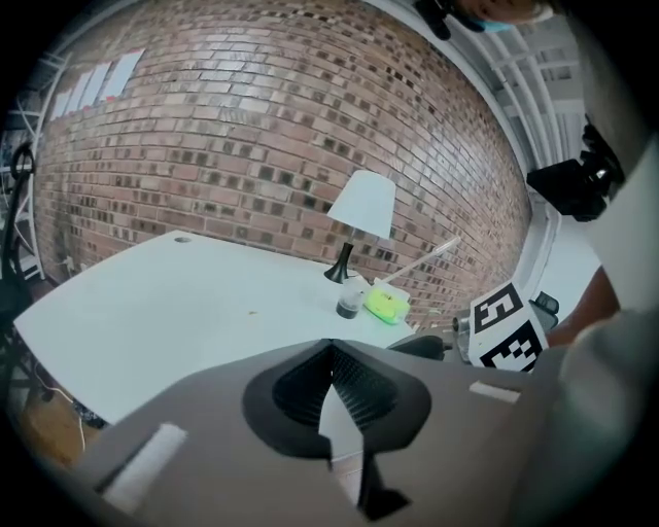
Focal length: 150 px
[request] Where along the depth axis is the surface at 249,340, counting from the camera?
[reply] 204 millimetres
[request] Give me the direct distance from the surface at 249,340 to the surface at 466,244.
[reply] 1388 millimetres
[request] How far back from the surface at 307,355 is the surface at 453,140 along the optical axis?
[reply] 540 millimetres
[request] Compute the depth of the surface at 432,301 in camera coordinates.
[reply] 1039 millimetres
[request] How far off is the surface at 466,244 from whoever took this picture?
[reply] 939 millimetres
[request] Is the surface at 203,353 farther from the camera than the surface at 369,365, or is it the other way around?
[reply] the surface at 203,353
